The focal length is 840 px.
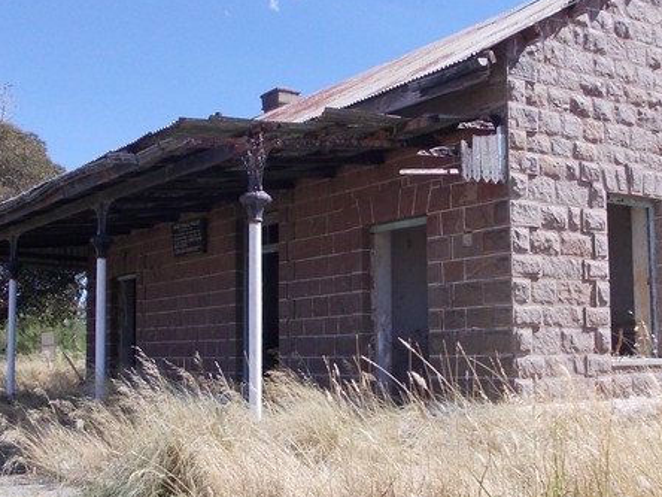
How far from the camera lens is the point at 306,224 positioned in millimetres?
9833

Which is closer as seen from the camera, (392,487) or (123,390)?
(392,487)

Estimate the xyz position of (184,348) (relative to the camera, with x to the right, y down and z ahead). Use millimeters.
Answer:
(-2197, 1499, 12587)

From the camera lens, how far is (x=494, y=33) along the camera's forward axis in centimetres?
828

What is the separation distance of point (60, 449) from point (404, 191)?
400cm

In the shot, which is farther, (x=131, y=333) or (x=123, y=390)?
(x=131, y=333)

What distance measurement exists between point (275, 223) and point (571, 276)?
416cm

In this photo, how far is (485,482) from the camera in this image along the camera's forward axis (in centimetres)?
365

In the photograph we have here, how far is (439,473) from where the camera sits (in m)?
3.92

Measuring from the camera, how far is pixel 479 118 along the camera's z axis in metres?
7.63

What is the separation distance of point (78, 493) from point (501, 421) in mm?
3162

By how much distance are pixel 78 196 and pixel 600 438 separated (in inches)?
307

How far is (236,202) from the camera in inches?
434

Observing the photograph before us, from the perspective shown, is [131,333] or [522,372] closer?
[522,372]

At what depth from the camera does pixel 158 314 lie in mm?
13377

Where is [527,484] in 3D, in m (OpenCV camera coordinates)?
(0.75, 0.90, 3.17)

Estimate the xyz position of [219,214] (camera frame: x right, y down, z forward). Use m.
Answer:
(-1.52, -0.47, 11.60)

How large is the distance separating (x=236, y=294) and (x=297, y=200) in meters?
2.00

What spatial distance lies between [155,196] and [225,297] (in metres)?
1.88

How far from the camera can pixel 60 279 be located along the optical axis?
61.7ft

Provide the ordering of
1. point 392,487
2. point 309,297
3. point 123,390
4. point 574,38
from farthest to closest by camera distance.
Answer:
point 309,297 → point 574,38 → point 123,390 → point 392,487

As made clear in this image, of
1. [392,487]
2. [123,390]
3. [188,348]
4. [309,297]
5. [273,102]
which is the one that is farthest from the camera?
[273,102]

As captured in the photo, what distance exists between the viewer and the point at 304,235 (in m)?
9.85
